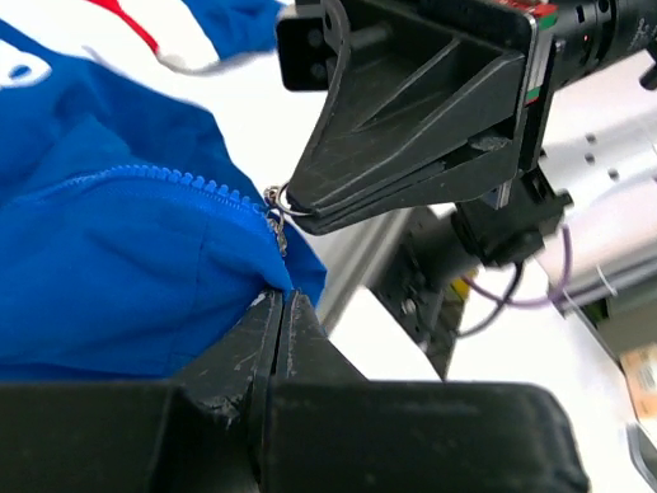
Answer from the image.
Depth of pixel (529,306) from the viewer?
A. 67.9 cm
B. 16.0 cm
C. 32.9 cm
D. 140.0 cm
A.

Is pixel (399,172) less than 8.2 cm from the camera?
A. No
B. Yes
A.

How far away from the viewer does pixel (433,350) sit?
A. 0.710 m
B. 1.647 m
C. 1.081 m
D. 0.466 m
D.

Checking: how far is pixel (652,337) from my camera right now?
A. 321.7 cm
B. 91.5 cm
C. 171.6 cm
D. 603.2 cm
A.

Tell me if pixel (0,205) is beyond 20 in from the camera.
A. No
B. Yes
A.

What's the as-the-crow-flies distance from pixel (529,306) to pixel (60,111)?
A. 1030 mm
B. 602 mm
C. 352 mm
B.

